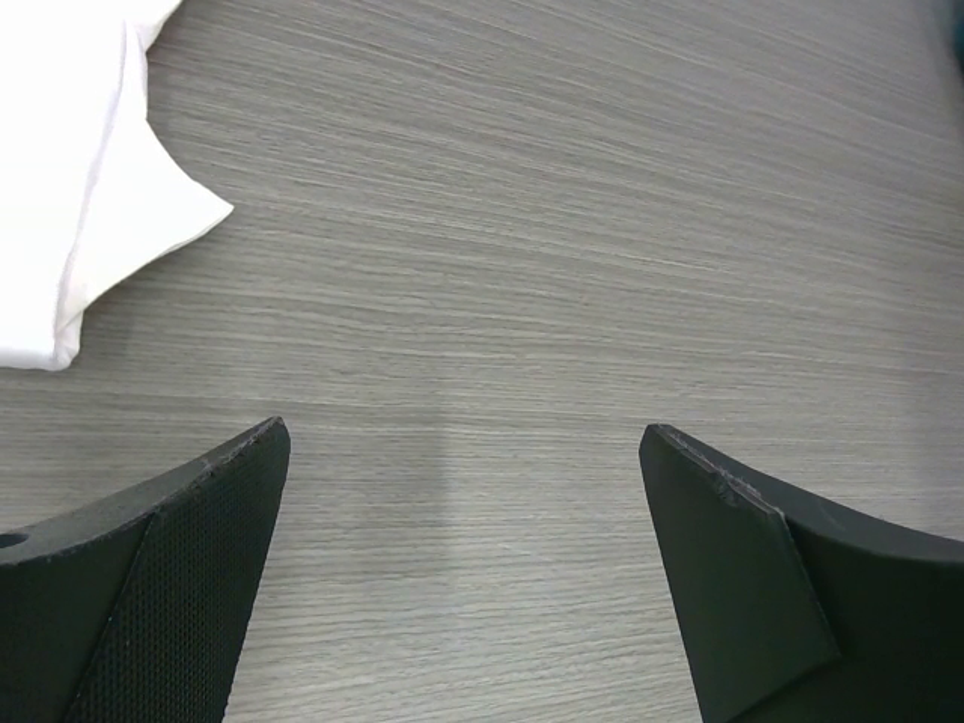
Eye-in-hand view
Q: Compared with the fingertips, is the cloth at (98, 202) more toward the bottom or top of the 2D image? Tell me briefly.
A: The cloth at (98, 202) is nearer the top of the 2D image than the fingertips.
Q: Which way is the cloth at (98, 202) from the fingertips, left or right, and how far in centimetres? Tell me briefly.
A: From here, 12.7 cm to the left.
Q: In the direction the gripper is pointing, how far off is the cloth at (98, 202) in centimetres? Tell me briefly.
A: 9.0 cm along the approach axis.
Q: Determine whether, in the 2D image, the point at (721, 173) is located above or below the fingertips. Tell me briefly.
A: The point at (721, 173) appears above the fingertips in the 2D image.
